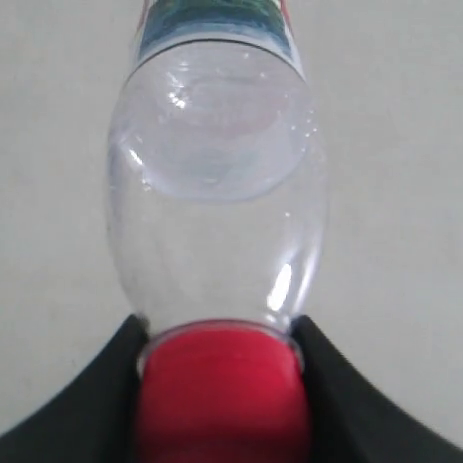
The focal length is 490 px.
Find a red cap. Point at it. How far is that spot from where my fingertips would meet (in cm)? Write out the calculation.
Where the fingertips would meet: at (220, 351), depth ≈ 12.0 cm
Red cap: at (222, 409), depth ≈ 7.5 cm
Forward = object depth - fingertip depth = 7.5 - 12.0 = -4.5 cm
Right of the fingertips ≈ 0.1 cm
Down from the fingertips ≈ -0.3 cm
Straight-line distance = √(forward² + right² + down²) = √((-4.5)² + 0.1² + (-0.3)²) = 4.5 cm
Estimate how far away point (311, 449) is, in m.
0.07
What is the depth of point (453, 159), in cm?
41.0
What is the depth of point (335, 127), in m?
0.39
